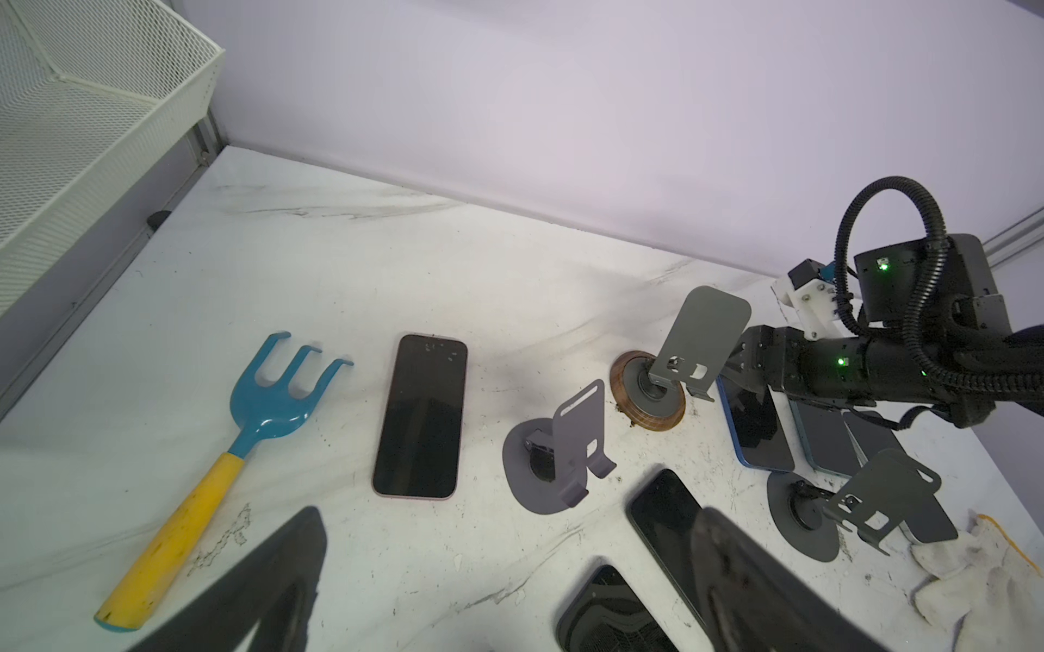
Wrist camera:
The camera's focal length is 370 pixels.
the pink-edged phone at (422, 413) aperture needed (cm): 7.1
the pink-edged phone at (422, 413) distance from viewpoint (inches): 13.5
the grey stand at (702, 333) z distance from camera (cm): 35.6
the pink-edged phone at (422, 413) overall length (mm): 145
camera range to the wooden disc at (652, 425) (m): 0.403
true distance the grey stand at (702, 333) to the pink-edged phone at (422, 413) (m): 0.278
